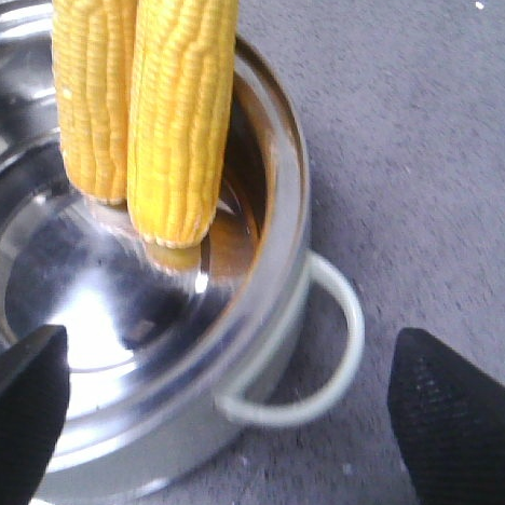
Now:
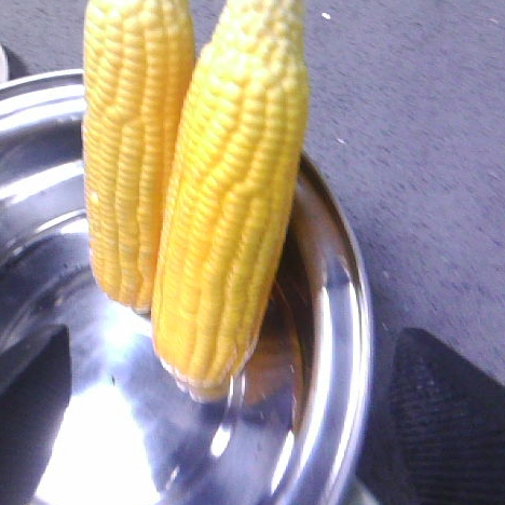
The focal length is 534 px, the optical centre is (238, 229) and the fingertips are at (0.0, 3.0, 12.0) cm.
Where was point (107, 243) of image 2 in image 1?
[82, 134]
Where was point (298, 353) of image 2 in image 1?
[251, 214]
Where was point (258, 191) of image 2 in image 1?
[208, 49]
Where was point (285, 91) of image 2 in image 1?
out of view
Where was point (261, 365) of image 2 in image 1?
[222, 240]
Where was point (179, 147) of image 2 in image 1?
[139, 26]
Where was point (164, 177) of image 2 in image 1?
[126, 63]
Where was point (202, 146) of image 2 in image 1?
[160, 15]
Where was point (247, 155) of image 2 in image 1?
[197, 17]
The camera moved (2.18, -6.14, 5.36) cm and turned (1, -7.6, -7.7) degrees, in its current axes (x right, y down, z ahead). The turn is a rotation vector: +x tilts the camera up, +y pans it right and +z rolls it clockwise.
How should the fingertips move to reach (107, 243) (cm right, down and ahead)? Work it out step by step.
Match in image 1: (82, 134)
Lens distortion: small
Without the rotation = (82, 134) rotated by (-1, 7.6, 7.7) degrees = (170, 131)
Parallax in y = 131 - 243 = -112 px
Pixels from centre = 131 - 229 = -98 px
Depth = (focal length * move down - pixels from centre * move ahead) / parallax = (534 * (-6.14) - (-98) * 5.36) / (-112) = (-3278.76 - (-525.28)) / (-112) = -2753.48 / (-112) = 24.6 cm
Right of the camera = (x - centre x) * depth / focal length = (107 - 238) * 24.6 / 534 = -6.0 cm
Down from the camera = (y - centre y) * depth / focal length = (243 - 229) * 24.6 / 534 = 0.6 cm
Offset = (right, down, depth) - fingertips = (-6.0, 0.6, 24.6) - (0.0, 3.0, 12.0) = (-6.0, -2.4, 12.6) cm
Would closing now pinch that exact spot? no
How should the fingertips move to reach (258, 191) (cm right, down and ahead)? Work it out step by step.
Match in image 1: (208, 49)
Lens distortion: small
Without the rotation = (208, 49) rotated by (-1, 7.6, 7.7) degrees = (302, 61)
Parallax in y = 61 - 191 = -130 px
Pixels from centre = 61 - 229 = -168 px
Depth = (focal length * move down - pixels from centre * move ahead) / parallax = (534 * (-6.14) - (-168) * 5.36) / (-130) = (-3278.76 - (-900.48)) / (-130) = -2378.28 / (-130) = 18.3 cm
Right of the camera = (x - centre x) * depth / focal length = (258 - 238) * 18.3 / 534 = 0.7 cm
Down from the camera = (y - centre y) * depth / focal length = (191 - 229) * 18.3 / 534 = -1.3 cm
Offset = (right, down, depth) - fingertips = (0.7, -1.3, 18.3) - (0.0, 3.0, 12.0) = (0.7, -4.3, 6.3) cm
Would closing now pinch that exact spot? no
